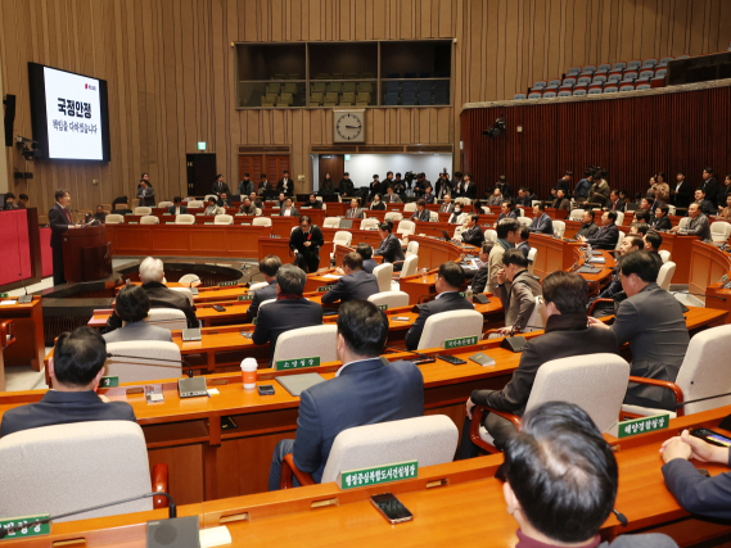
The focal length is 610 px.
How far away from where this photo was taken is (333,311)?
5.74m

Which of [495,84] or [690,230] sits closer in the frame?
[690,230]

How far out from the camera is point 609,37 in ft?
54.7

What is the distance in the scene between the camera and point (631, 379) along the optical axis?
2.96 m

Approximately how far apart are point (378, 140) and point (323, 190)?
2340 millimetres

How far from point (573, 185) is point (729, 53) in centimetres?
441

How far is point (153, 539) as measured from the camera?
147cm

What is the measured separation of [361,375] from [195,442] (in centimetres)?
86

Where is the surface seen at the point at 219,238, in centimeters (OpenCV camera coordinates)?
(-302, -74, 1258)

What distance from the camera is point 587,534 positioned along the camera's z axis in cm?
112

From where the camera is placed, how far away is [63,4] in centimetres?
1321

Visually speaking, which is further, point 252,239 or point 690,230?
point 252,239

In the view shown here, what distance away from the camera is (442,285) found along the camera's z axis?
402 centimetres

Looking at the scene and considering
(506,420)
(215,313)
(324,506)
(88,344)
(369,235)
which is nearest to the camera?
(324,506)

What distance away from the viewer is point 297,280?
12.5ft

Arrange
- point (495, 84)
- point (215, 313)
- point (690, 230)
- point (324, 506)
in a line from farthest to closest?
point (495, 84)
point (690, 230)
point (215, 313)
point (324, 506)

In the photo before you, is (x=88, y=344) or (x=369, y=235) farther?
(x=369, y=235)

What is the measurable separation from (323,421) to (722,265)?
647 cm

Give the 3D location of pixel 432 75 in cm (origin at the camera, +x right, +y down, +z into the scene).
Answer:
(202, -603, 1857)

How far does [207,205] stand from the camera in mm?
15641

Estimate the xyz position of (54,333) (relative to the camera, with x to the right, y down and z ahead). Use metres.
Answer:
(-3.17, 0.60, 6.21)

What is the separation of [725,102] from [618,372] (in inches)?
429

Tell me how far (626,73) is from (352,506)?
14988 mm
